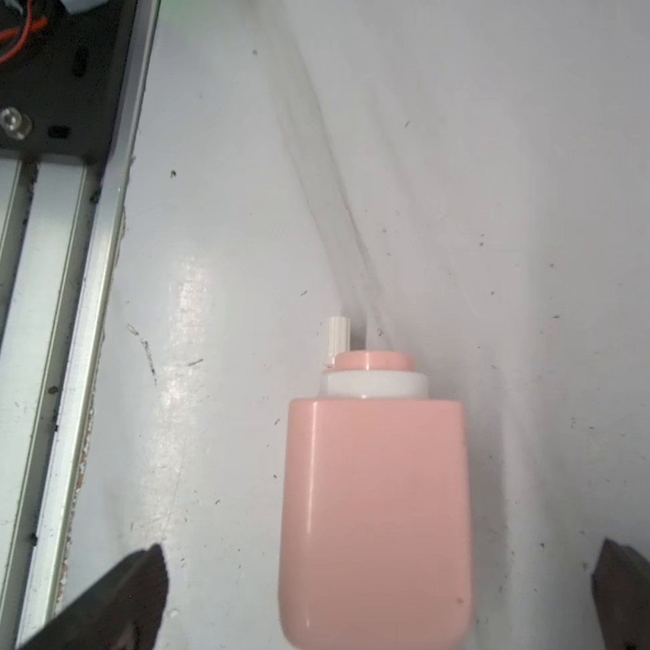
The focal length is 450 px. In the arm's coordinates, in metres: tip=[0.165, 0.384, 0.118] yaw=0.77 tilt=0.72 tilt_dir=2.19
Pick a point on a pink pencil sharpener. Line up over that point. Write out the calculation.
Pink pencil sharpener: pixel (375, 510)
Spot straight below the gripper: (366, 548)
Offset right in the image ~ 0.002 m
Offset up in the image ~ 0.009 m
Image right, in the arm's axes = (cos(yaw), sin(yaw)) = (cos(0.77), sin(0.77)) = (0.718, 0.696)
Image up, in the arm's axes = (-sin(yaw), cos(yaw)) = (-0.696, 0.718)
Move = offset right * image right + offset up * image up = 0.002 * (0.718, 0.696) + 0.009 * (-0.696, 0.718) = (-0.005, 0.008) m
New position = tip + move = (0.165, 0.384) + (-0.005, 0.008) = (0.160, 0.392) m
Length of the move = sqrt((-0.005)**2 + 0.008**2) = 0.009 m
Already lined up (within 0.02 m)? 0.009 < 0.02, so yes
